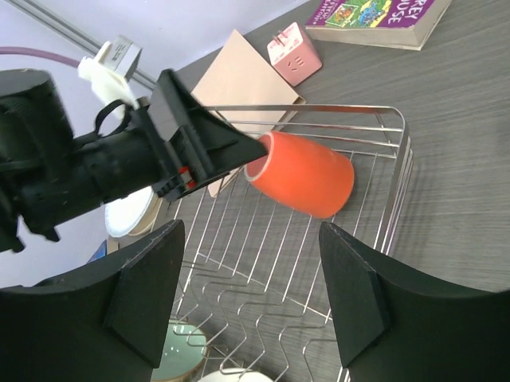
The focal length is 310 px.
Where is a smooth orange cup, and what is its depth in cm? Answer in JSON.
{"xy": [301, 174], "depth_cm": 31.7}
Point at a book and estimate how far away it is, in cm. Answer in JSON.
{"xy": [402, 24], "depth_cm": 38.1}
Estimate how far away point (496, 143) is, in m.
0.307
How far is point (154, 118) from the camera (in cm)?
27.3
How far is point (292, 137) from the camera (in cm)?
32.1
